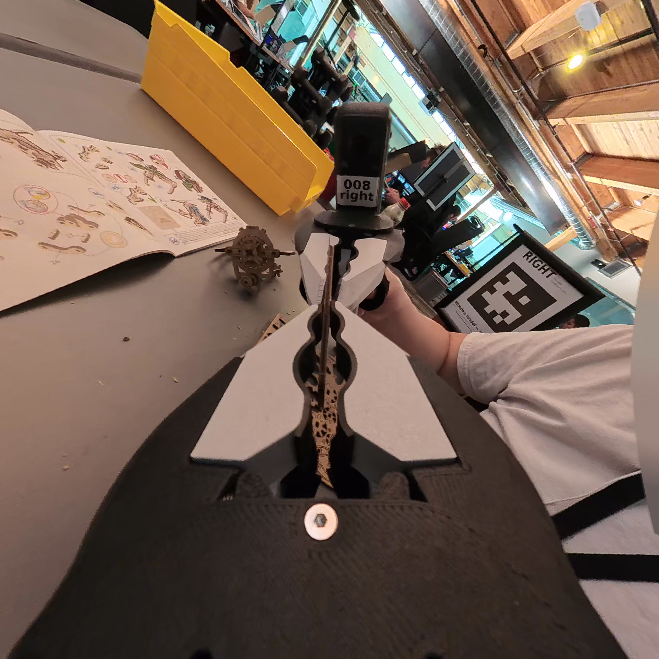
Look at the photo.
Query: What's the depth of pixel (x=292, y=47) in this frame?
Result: 4.25 meters
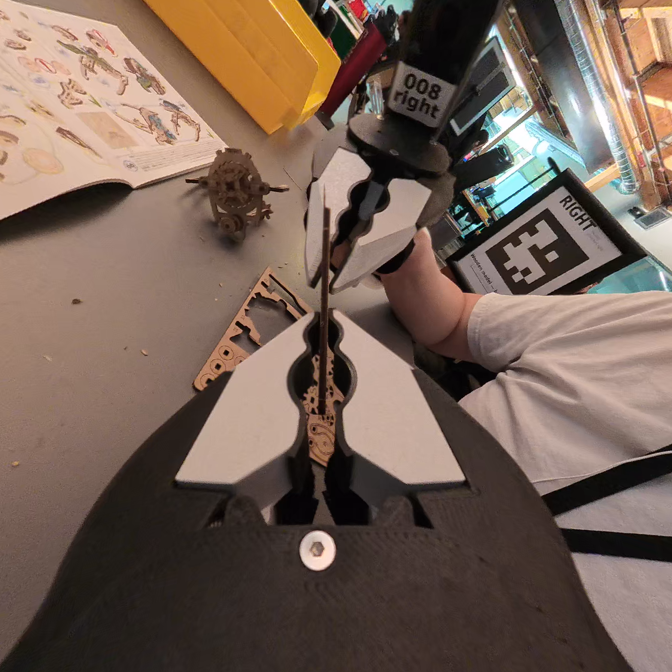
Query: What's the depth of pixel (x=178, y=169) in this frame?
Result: 0.24 meters
